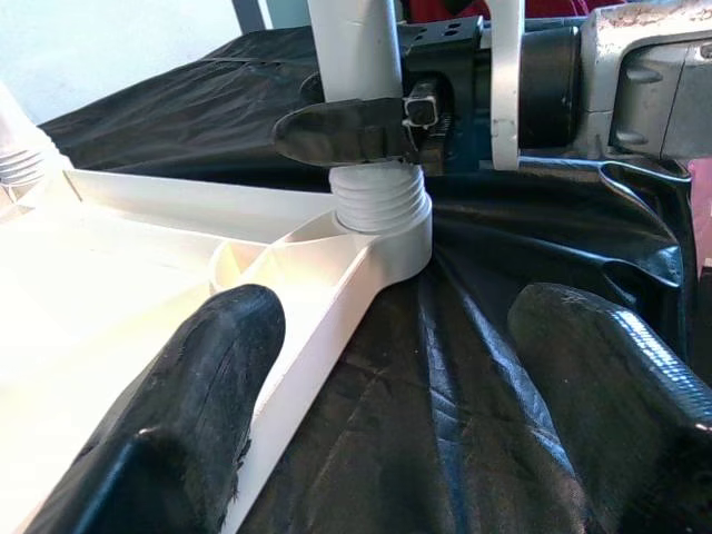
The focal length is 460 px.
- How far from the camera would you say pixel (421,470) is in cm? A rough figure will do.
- about 16 centimetres
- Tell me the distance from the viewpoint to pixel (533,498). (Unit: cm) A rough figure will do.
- about 14 centimetres
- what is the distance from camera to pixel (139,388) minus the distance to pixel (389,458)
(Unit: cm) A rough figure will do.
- about -10 centimetres
